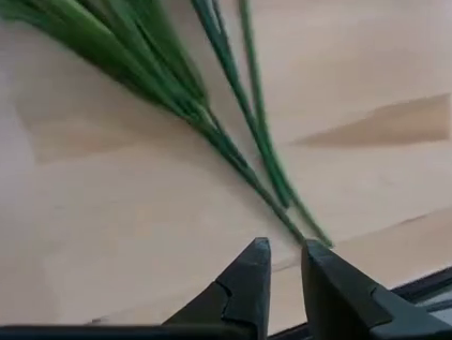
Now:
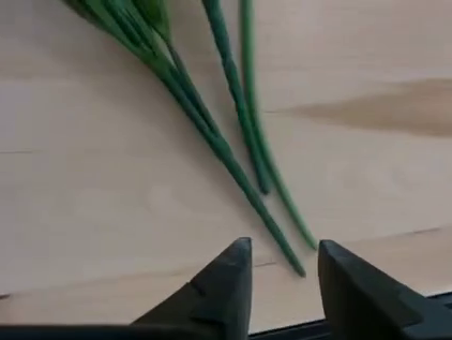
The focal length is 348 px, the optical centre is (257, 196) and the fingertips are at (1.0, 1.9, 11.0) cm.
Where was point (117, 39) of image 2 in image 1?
[174, 112]
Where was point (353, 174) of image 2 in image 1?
[350, 182]
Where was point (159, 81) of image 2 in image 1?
[203, 136]
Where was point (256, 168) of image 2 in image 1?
[277, 188]
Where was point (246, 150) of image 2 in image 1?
[269, 176]
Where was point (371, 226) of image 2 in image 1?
[371, 221]
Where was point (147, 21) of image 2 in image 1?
[193, 98]
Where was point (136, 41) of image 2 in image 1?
[187, 112]
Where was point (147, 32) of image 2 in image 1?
[194, 105]
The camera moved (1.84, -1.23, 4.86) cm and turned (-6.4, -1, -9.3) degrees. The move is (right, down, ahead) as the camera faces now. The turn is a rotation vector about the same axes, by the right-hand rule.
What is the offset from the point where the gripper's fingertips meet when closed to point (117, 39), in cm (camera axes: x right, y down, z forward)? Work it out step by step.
Match in image 1: (174, 112)
Lens distortion: small
With the camera's turn undone = (174, 112) rotated by (6.4, 1, 9.3) degrees = (196, 58)
Parallax in x = 196 − 117 = 79 px
Pixels from centre = 196 − 257 = -61 px
Depth = (focal length × move right − pixels from centre × move ahead) / parallax = (348 × 1.84 − (-61) × 4.86) / 79 = (640.32 − (-296.46)) / 79 = 936.78 / 79 = 11.9 cm
Right of the camera = (x − centre x) × depth / focal length = (117 − 257) × 11.9 / 348 = -4.8 cm
Down from the camera = (y − centre y) × depth / focal length = (39 − 196) × 11.9 / 348 = -5.4 cm
From the fingertips = (right, down, depth) − fingertips = (-4.8, -5.4, 11.9) − (1.0, 1.9, 11.0) = (-5.8, -7.3, 0.9) cm
Between the fingers? no
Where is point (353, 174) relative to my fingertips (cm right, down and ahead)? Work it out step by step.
Match in image 1: (350, 182)
Lens distortion: small
With the camera's turn undone = (350, 182) rotated by (6.4, 1, 9.3) degrees = (362, 159)
Parallax in y = 159 − 174 = -15 px
Pixels from centre = 159 − 196 = -37 px
Depth = (focal length × move down − pixels from centre × move ahead) / parallax = (348 × (-1.23) − (-37) × 4.86) / (-15) = (-428.04 − (-179.82)) / (-15) = -248.22 / (-15) = 16.5 cm
Right of the camera = (x − centre x) × depth / focal length = (353 − 257) × 16.5 / 348 = 4.6 cm
Down from the camera = (y − centre y) × depth / focal length = (174 − 196) × 16.5 / 348 = -1.0 cm
From the fingertips = (right, down, depth) − fingertips = (4.6, -1.0, 16.5) − (1.0, 1.9, 11.0) = (3.6, -2.9, 5.5) cm
Between the fingers? no
